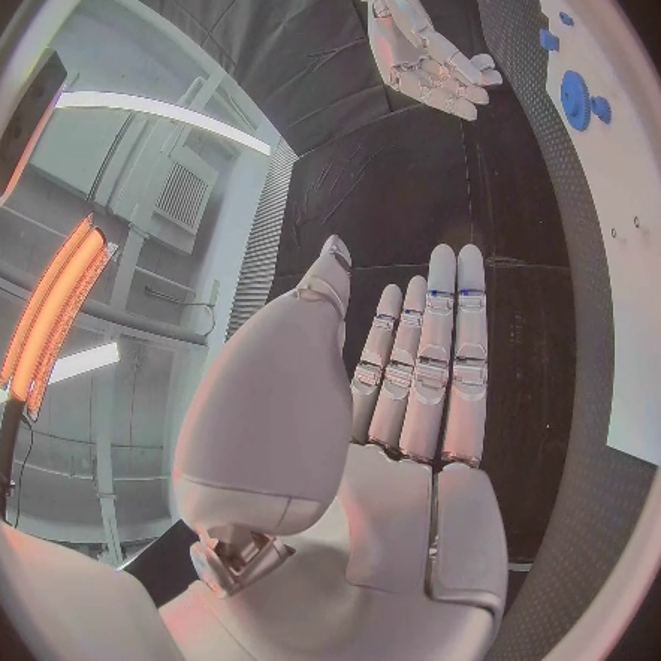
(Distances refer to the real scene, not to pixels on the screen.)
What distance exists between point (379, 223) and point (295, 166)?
0.77m

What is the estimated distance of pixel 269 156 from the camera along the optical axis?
1.55m

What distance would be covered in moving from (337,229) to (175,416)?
217.8cm

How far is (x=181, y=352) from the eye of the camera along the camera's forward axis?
181.9 centimetres

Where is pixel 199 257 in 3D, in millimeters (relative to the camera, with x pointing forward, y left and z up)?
(1997, 1510, 670)

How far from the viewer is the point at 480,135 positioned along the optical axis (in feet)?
1.86

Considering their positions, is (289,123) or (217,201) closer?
(289,123)

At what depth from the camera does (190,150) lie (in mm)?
1498

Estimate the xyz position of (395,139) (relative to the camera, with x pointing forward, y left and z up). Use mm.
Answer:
(798, -323, 744)

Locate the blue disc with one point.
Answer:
(573, 100)

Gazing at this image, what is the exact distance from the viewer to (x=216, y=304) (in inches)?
65.98

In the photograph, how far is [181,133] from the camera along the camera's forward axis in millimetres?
1225

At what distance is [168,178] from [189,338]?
134.1cm

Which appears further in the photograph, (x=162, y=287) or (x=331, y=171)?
(x=162, y=287)

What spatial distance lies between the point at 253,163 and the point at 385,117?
1.43 m

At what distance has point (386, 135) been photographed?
2.724ft

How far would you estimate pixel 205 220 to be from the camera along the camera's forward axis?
203.8cm
